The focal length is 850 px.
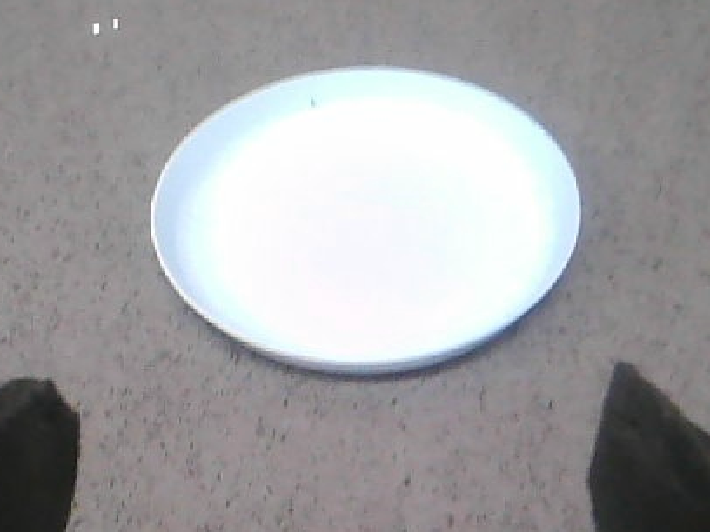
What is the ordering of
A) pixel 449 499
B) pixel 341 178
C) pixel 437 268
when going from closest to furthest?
pixel 449 499, pixel 437 268, pixel 341 178

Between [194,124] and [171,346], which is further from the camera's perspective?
[194,124]

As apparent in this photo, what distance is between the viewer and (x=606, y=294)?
1.157ft

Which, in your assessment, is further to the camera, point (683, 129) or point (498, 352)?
point (683, 129)

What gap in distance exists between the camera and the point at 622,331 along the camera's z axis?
0.339 meters

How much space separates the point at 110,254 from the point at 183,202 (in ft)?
0.130

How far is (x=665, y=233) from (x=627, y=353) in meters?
0.070

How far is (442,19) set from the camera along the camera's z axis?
49.3 centimetres

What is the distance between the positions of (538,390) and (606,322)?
0.146 feet

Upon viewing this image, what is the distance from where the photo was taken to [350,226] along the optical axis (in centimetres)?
38.4

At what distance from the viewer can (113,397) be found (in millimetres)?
327

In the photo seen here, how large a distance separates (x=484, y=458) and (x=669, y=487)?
216 millimetres

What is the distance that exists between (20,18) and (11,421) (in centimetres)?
47.8

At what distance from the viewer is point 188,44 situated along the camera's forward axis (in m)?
0.486

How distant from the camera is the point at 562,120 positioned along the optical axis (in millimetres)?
428

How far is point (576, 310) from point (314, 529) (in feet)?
0.455

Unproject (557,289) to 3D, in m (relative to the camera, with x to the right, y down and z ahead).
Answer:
(0.084, 0.010, 0.356)

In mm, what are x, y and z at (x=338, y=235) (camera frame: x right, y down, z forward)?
(-7, -14, 381)

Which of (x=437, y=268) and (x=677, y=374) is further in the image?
(x=437, y=268)

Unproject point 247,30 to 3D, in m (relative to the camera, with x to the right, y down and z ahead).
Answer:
(-0.062, -0.137, 0.494)

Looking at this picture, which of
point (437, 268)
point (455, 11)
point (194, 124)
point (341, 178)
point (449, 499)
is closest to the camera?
point (449, 499)

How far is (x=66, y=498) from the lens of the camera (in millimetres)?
105

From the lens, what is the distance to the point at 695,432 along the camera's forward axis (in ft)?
0.304
